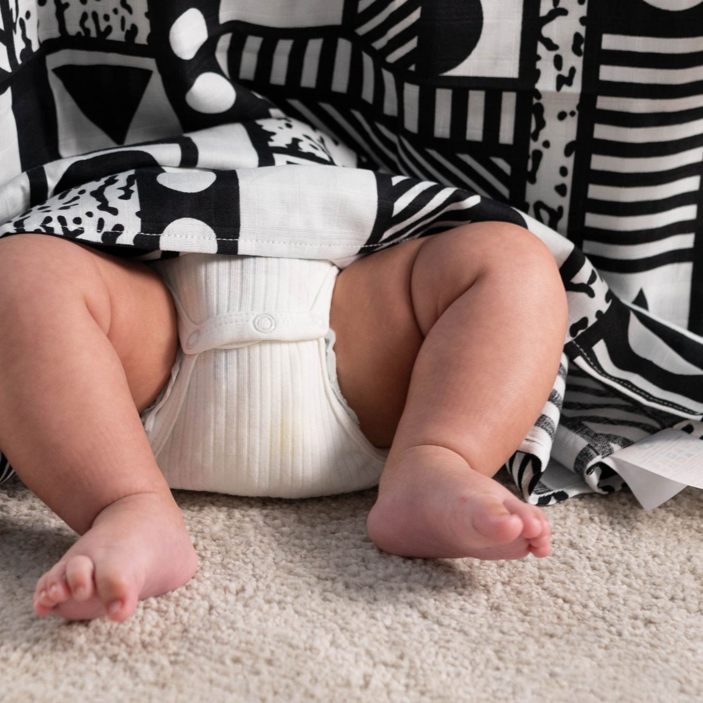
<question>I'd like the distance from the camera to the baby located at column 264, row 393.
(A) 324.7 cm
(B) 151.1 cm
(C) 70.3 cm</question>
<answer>C</answer>
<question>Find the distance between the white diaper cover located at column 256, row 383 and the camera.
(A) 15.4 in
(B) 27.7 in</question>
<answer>B</answer>
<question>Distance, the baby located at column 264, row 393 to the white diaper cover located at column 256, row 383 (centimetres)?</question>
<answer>0.6 cm</answer>
